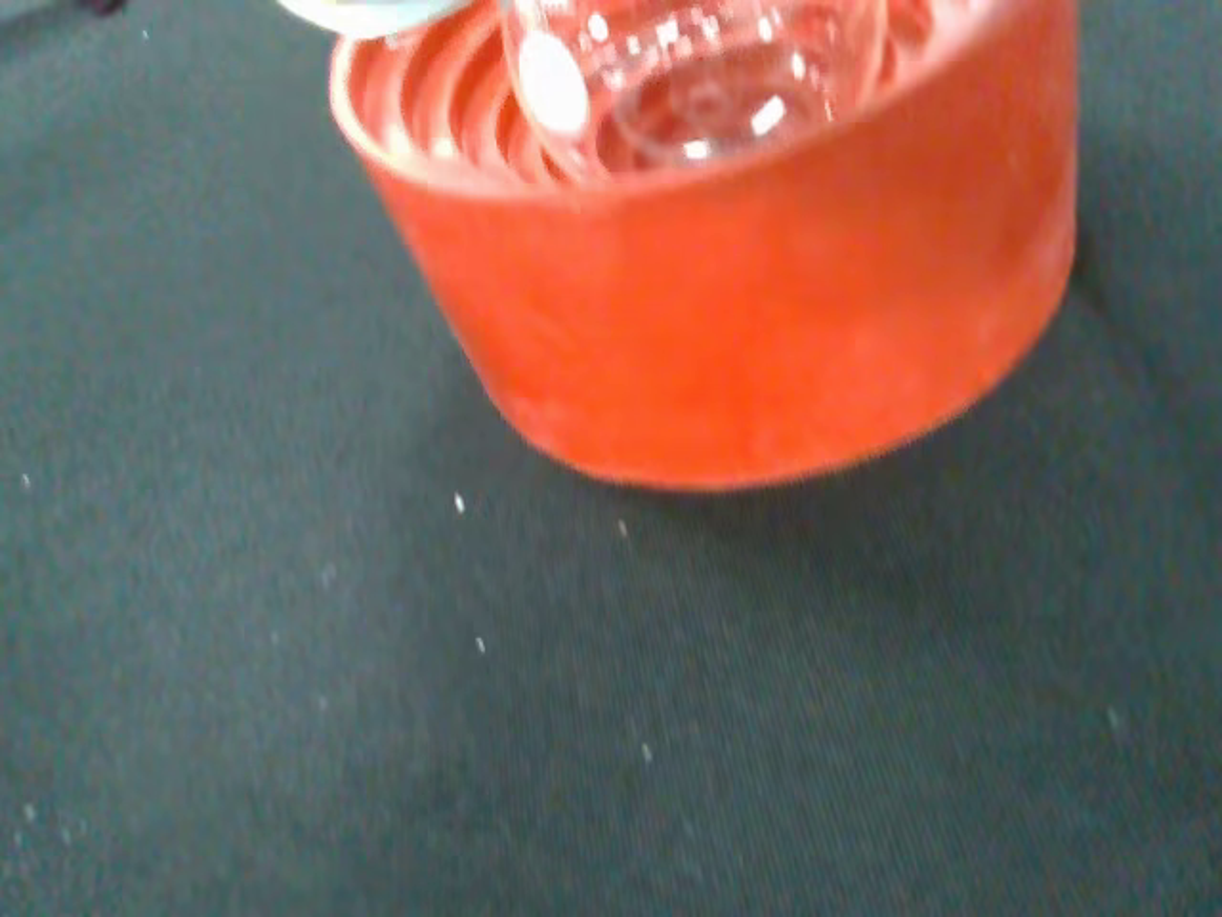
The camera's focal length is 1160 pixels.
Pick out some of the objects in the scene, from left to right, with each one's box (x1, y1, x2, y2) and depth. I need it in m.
red plastic container: [330, 0, 1077, 489]; 0.129 m
clear glass cup: [500, 0, 888, 174]; 0.148 m

